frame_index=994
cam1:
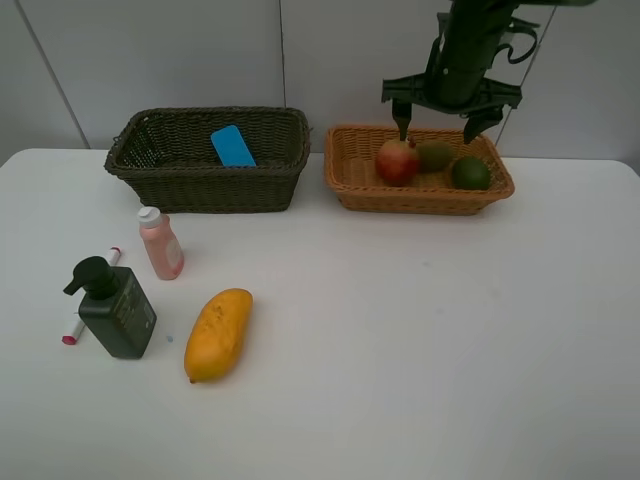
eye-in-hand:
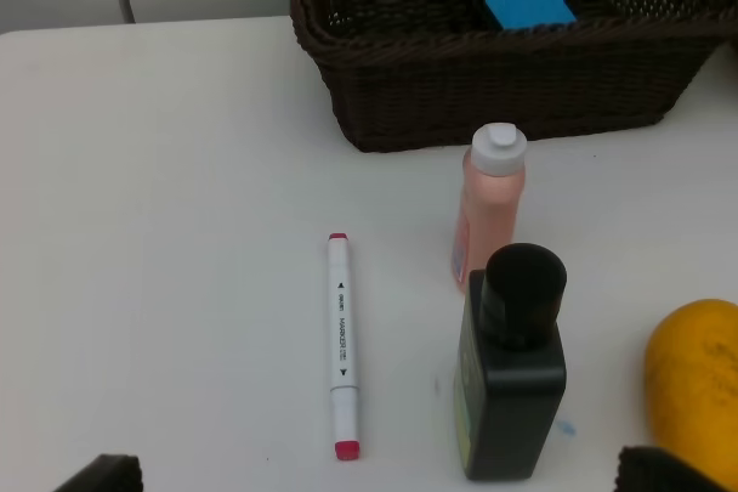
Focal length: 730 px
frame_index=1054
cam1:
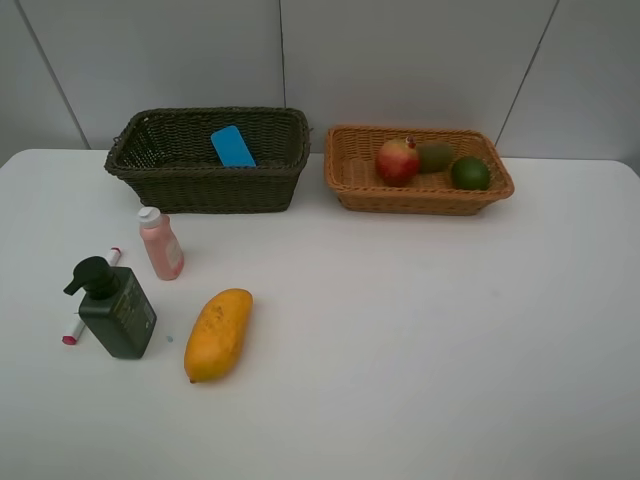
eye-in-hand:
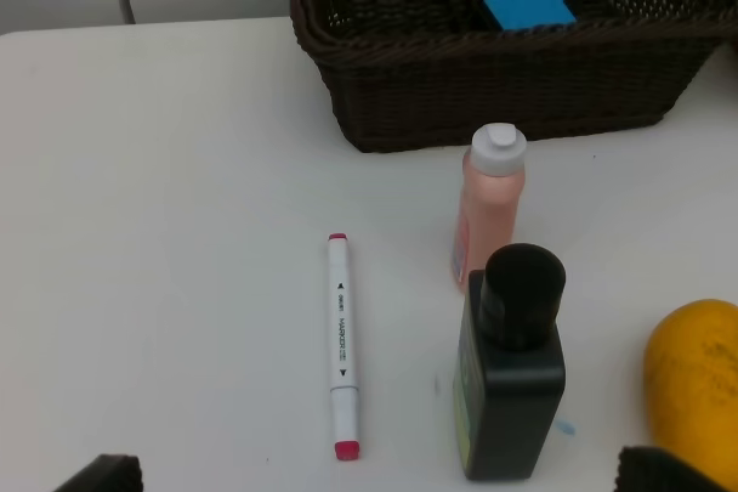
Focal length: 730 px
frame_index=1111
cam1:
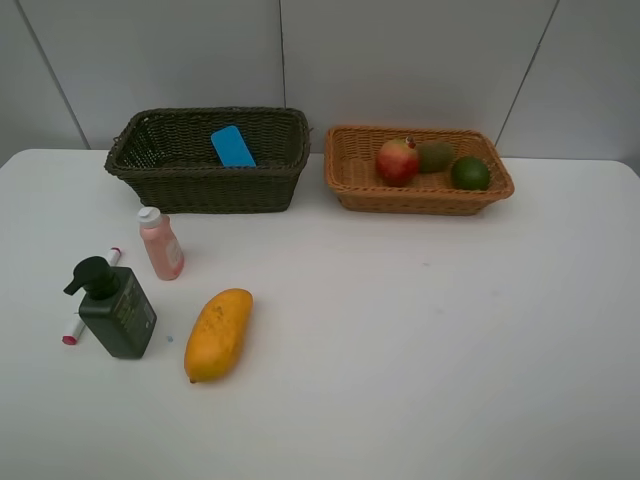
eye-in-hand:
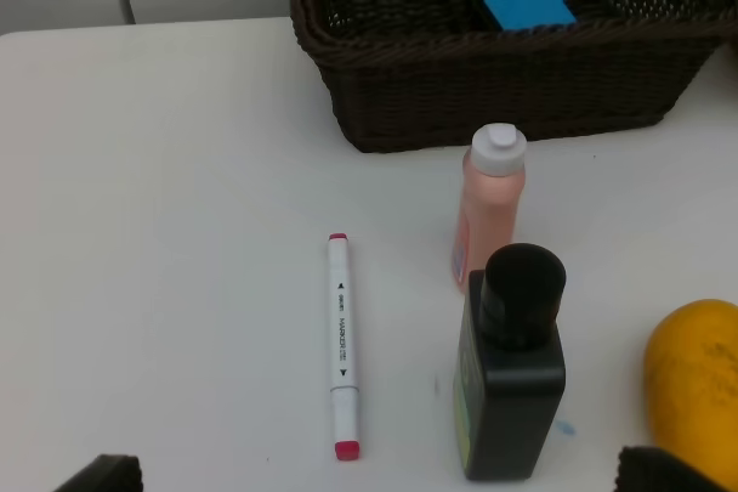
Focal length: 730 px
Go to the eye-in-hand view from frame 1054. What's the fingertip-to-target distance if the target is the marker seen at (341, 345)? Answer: The gap is 29.2cm.
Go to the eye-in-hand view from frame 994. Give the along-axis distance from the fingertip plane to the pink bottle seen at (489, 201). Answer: About 27.3cm along the axis.
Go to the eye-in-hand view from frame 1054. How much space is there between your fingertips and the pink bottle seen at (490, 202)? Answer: About 28.4cm straight-line.
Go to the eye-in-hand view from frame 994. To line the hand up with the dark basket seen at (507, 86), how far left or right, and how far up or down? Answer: 9.8cm to the right and 1.3cm up to line up with the dark basket seen at (507, 86).
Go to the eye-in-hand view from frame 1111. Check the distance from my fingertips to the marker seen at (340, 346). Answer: I estimate 29.1cm.
